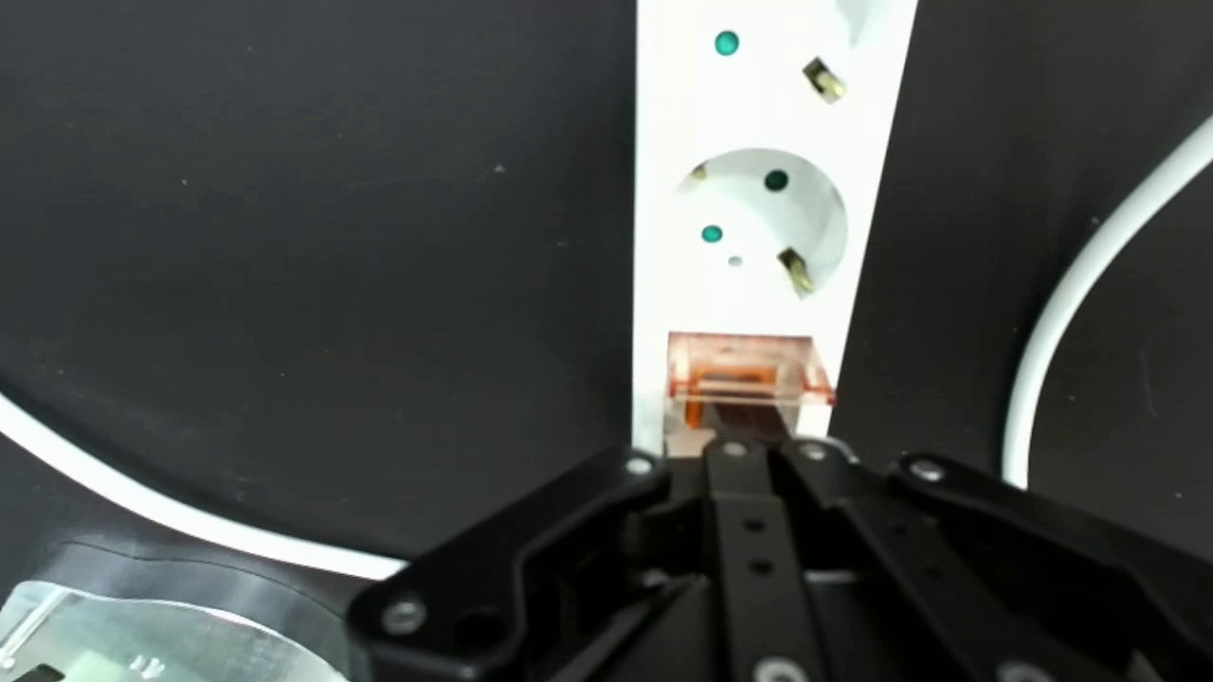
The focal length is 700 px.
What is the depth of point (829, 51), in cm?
13.2
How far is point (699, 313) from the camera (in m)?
0.168
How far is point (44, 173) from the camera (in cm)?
19.6
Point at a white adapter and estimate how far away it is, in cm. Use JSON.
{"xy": [722, 332], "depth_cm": 17.0}
